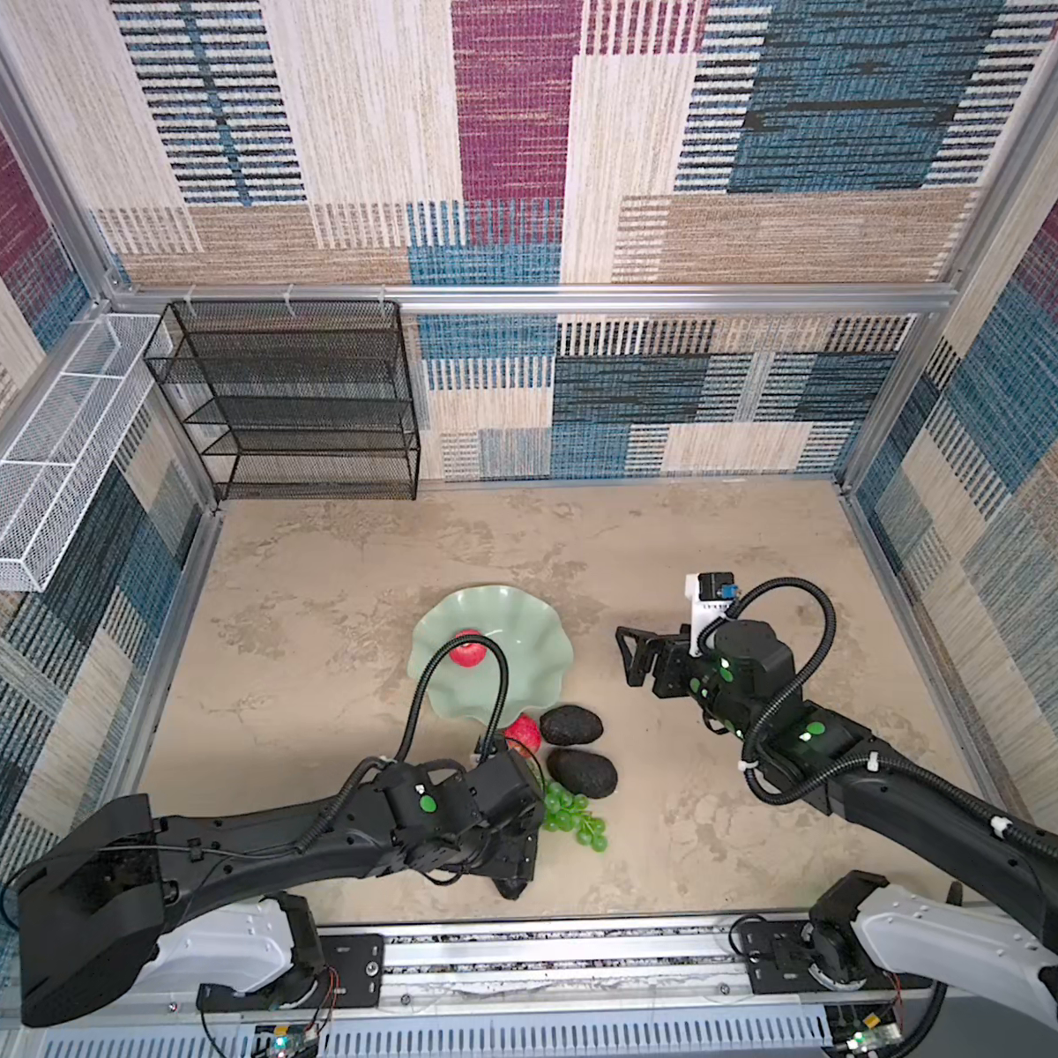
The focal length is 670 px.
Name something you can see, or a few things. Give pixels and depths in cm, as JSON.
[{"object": "white wire mesh basket", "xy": [14, 532], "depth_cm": 71.6}, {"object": "black wire mesh shelf rack", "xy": [291, 398], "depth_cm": 112.7}]
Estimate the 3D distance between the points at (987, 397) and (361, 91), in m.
0.896
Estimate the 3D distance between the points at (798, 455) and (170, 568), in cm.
113.7
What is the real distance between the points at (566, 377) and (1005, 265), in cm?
60.8
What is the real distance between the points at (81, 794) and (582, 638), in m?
0.723
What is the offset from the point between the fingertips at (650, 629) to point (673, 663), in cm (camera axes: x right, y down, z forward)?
0.3, 2.5, -10.4
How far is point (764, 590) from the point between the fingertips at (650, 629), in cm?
17.3
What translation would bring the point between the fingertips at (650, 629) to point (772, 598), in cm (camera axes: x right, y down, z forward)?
9.9, -4.8, -13.4
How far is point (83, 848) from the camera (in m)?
0.444
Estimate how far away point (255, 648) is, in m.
1.024
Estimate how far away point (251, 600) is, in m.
1.088
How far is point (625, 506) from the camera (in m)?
1.210
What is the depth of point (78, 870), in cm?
43.7
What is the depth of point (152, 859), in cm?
44.7
